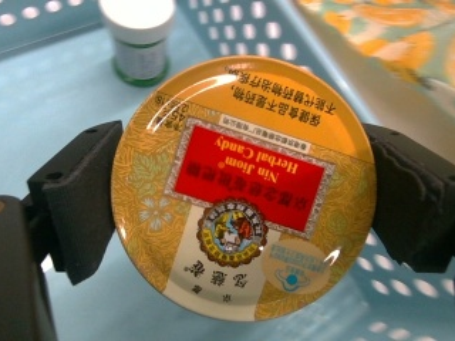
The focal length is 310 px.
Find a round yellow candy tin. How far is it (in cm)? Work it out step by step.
Pixel: (243, 195)
Edges: (111, 188), (374, 188)
Size in pixels = 374 - 111 = 263 px
True size ≈ 6.6 cm
Distance = focal length × true size / size in pixels = 310 × 6.6 / 263 = 7.8 cm
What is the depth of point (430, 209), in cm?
6.6
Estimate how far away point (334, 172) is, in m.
0.08
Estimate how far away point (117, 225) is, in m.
0.07
